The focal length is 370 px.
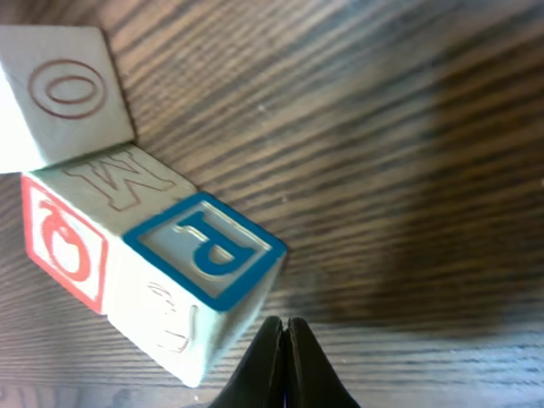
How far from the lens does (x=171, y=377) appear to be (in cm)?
15.3

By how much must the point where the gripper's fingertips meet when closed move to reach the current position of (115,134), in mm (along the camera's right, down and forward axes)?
(-45, -53, 6)

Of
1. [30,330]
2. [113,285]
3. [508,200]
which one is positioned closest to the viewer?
[508,200]

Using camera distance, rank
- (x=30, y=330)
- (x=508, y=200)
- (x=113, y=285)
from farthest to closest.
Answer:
(x=30, y=330) > (x=113, y=285) > (x=508, y=200)

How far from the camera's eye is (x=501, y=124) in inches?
2.47

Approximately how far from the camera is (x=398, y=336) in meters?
0.090

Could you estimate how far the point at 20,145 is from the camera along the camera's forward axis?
0.276ft

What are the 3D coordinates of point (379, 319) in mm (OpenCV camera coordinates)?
(27, 29, 91)

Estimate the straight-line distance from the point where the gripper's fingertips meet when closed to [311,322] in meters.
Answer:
0.011

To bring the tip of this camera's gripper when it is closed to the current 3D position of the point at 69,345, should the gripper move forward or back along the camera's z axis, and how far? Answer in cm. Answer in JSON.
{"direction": "forward", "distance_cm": 9.5}

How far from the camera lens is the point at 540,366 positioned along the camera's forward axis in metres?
0.076

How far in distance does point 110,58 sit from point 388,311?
9.9 cm

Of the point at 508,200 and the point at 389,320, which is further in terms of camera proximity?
the point at 389,320

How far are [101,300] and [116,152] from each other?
0.132ft

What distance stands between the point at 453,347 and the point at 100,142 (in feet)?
0.332

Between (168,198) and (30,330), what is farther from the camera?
(30,330)

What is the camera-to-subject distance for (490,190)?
6.8 cm

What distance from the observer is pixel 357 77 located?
7.2cm

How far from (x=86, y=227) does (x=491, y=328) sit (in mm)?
92

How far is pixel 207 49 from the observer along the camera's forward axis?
8.5cm

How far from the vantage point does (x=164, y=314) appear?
82 millimetres

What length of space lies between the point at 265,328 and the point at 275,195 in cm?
3.2

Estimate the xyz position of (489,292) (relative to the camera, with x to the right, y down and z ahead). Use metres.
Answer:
(0.045, 0.019, 0.075)

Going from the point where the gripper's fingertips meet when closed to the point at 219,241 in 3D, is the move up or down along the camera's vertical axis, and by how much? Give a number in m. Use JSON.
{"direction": "up", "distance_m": 0.025}

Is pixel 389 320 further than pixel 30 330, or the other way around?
pixel 30 330

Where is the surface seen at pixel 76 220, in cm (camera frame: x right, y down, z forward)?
(-4.5, 0.4, 8.5)

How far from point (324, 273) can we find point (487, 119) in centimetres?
5.1
